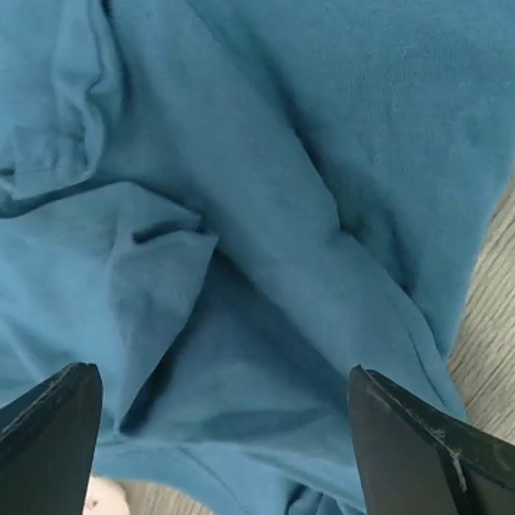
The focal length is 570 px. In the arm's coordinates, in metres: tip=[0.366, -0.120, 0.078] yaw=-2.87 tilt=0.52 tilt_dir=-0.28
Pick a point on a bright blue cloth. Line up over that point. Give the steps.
Bright blue cloth: pixel (210, 180)
Spot straight below the gripper: (275, 305)
Gap right in the image: about -0.026 m
Gap up in the image: about 0.034 m
Image right, in the arm's axes = (cos(yaw), sin(yaw)) = (cos(-2.87), sin(-2.87)) = (-0.963, -0.268)
Image up, in the arm's axes = (-sin(yaw), cos(yaw)) = (0.268, -0.963)
Move = gap right * image right + gap up * image up = -0.026 * (-0.963, -0.268) + 0.034 * (0.268, -0.963) = (0.034, -0.026) m
Target = tip + move = (0.366, -0.120) + (0.034, -0.026) = (0.400, -0.146) m
Length of the move = sqrt(0.034^2 + (-0.026)^2) = 0.043 m
Lined up already (within 0.02 m)? 0.043 >= 0.02, so no
